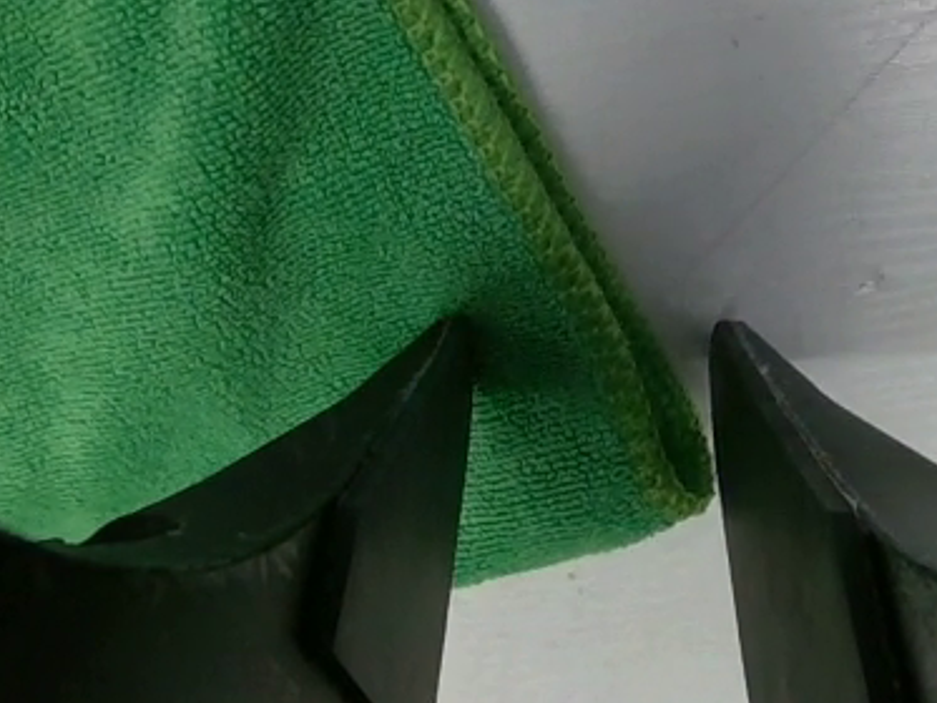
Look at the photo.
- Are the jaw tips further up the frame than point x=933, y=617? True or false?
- True
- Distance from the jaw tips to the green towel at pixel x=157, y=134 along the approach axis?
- 1.6 cm
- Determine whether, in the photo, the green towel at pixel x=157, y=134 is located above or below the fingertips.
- Above
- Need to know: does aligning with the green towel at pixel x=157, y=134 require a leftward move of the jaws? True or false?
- True
